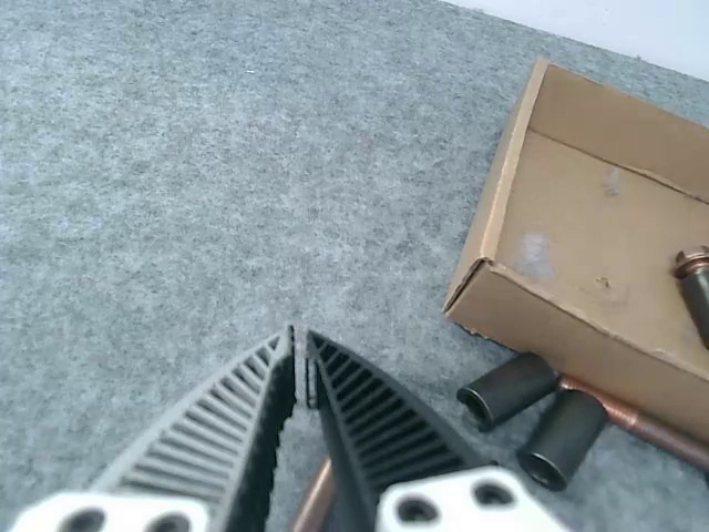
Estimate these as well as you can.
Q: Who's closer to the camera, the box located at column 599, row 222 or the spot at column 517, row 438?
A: spot at column 517, row 438
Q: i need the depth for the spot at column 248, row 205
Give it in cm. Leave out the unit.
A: 25.0
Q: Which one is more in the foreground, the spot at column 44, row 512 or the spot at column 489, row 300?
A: spot at column 44, row 512
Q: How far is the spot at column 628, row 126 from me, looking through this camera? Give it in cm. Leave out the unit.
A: 30.7
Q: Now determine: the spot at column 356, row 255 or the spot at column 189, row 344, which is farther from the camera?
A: spot at column 356, row 255
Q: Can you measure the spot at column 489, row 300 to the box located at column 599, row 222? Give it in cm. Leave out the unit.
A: 14.0
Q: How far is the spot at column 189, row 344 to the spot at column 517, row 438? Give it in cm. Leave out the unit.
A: 13.4
